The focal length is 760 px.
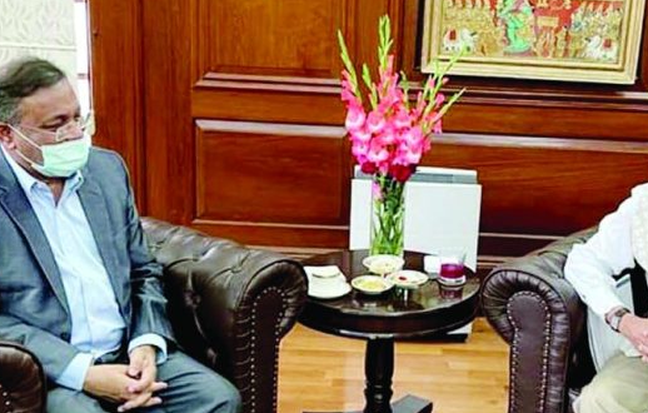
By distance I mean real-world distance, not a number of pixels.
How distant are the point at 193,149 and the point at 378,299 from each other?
1.50m

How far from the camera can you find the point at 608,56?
116 inches

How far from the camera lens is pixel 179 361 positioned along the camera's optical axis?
5.96ft

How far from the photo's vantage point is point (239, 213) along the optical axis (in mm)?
3312

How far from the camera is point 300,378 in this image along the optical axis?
273 centimetres

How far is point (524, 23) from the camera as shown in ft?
9.67

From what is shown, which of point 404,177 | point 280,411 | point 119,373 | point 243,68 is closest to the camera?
point 119,373

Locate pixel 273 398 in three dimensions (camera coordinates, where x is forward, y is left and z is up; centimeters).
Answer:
(196, 12, -47)

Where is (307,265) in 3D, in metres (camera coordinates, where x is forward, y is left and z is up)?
(2.26, 0.05, -0.17)

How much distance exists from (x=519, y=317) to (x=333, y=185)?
1.48 m

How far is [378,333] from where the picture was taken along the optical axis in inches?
75.8

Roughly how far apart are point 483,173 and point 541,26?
65cm

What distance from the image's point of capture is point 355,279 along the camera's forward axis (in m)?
2.11

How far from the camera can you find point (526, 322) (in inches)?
72.8

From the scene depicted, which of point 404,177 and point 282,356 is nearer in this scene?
point 404,177

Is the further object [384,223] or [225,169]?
[225,169]

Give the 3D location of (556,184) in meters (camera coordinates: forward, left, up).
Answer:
(3.11, -0.97, 0.09)

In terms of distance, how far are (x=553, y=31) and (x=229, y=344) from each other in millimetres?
1878

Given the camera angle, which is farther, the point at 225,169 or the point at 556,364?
the point at 225,169

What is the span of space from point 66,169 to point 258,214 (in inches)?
63.7

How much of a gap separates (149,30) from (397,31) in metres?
1.00

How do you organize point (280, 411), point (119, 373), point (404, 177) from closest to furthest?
point (119, 373)
point (404, 177)
point (280, 411)

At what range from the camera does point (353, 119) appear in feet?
6.71
